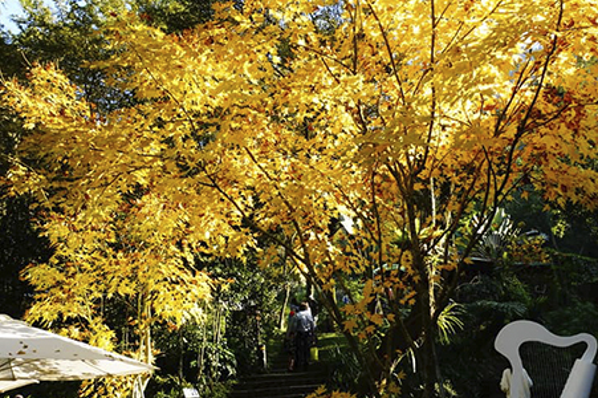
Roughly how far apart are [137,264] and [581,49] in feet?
15.2

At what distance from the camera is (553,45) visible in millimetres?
2403

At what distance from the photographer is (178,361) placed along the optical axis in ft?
33.9

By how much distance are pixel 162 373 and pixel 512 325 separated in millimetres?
6889

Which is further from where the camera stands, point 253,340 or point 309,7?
point 253,340

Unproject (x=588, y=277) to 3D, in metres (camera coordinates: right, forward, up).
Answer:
(7.17, 12.94, -1.95)

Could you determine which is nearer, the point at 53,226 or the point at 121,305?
the point at 53,226

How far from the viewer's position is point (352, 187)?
11.2 ft

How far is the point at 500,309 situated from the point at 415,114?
25.7 feet

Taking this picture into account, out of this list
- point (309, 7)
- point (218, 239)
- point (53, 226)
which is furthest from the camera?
point (53, 226)

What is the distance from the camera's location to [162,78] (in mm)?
3093

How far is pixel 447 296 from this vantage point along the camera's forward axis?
3.04m

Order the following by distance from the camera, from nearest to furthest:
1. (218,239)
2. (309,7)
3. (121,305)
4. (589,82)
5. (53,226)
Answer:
(589,82), (309,7), (218,239), (53,226), (121,305)

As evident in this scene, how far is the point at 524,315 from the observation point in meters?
9.59

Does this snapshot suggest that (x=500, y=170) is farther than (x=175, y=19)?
No

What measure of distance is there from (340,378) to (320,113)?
6.96 meters

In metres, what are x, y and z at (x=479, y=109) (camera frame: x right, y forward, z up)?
(1.03, 3.04, 0.51)

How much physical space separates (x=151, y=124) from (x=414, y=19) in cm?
165

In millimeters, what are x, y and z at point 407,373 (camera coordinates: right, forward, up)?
(1836, 8886, -2944)

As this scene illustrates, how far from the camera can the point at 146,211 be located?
5117mm

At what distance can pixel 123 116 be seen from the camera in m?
3.39

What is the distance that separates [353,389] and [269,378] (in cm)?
176

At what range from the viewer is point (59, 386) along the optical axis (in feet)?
32.1
